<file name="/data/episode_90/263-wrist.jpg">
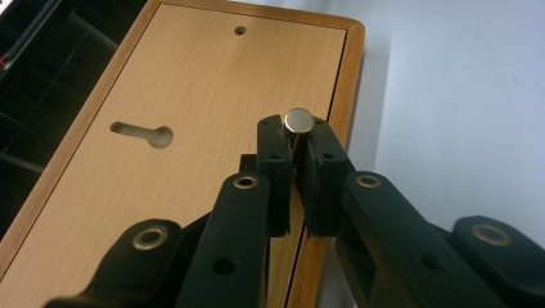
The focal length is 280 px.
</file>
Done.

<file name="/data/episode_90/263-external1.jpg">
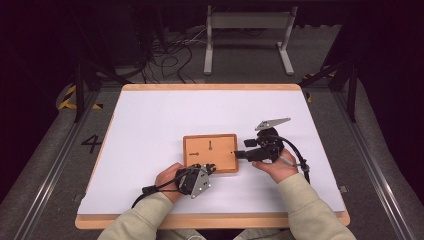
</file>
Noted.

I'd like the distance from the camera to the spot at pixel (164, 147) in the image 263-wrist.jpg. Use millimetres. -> It's about 118 mm away.
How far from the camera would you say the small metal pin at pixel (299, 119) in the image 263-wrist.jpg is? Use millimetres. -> Its depth is about 94 mm.
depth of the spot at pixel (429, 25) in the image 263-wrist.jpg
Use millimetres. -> 144 mm, roughly.
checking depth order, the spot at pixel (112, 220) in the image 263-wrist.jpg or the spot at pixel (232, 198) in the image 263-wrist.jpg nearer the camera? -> The spot at pixel (232, 198) in the image 263-wrist.jpg sits closer.
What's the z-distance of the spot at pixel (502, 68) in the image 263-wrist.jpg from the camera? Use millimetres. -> 114 mm from the camera.
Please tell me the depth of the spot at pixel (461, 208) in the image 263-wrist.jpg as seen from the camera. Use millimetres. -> Close to 100 mm.
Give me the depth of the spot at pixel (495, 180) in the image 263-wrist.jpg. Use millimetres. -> Approximately 98 mm.
